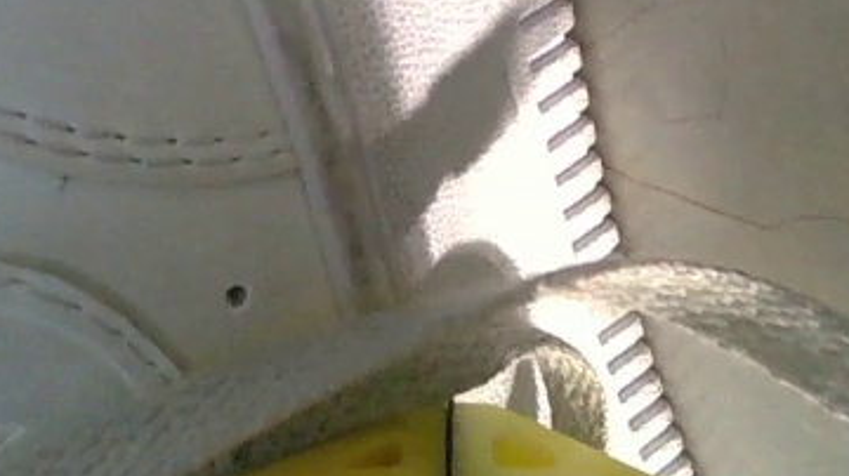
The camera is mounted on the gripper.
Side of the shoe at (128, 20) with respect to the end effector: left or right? left
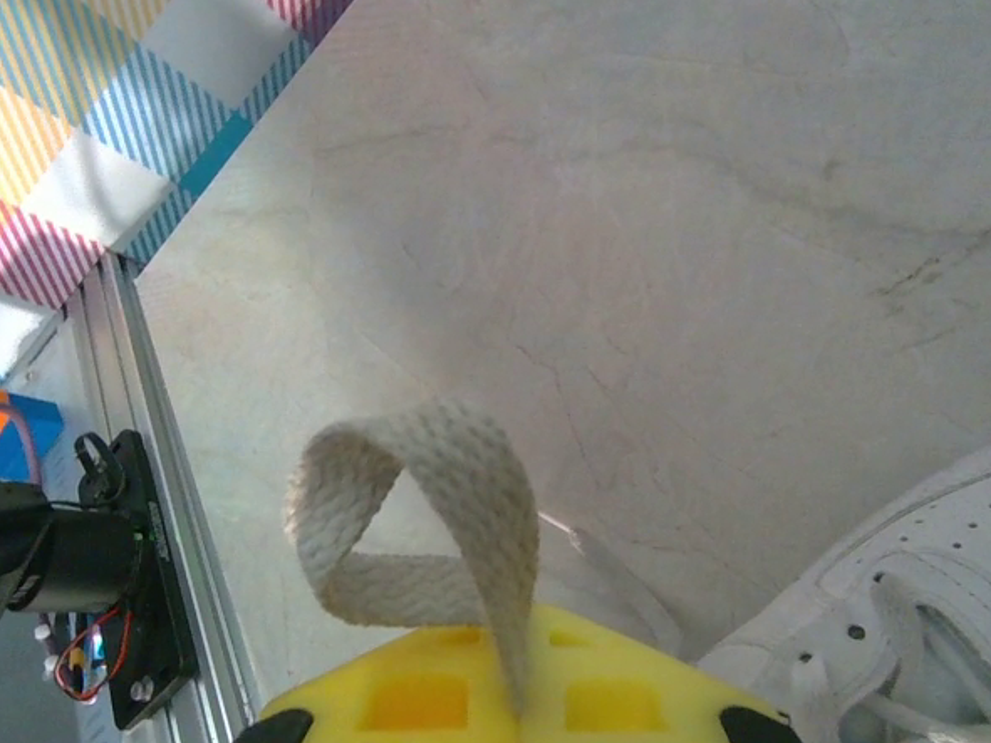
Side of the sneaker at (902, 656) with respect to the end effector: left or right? right
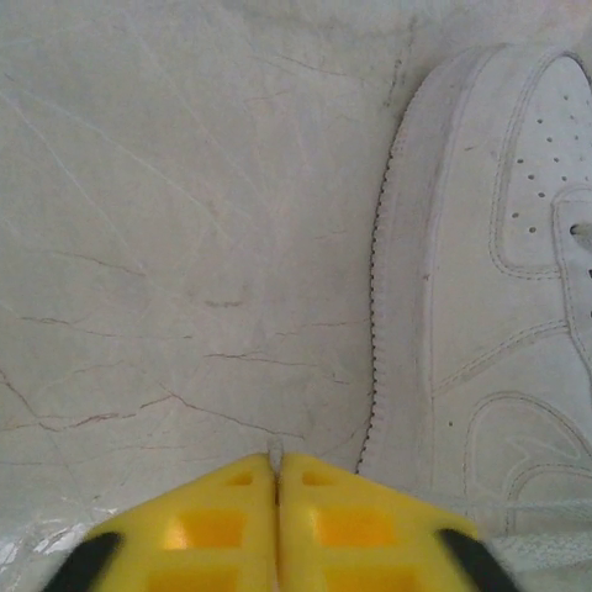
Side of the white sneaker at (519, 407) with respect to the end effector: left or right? right
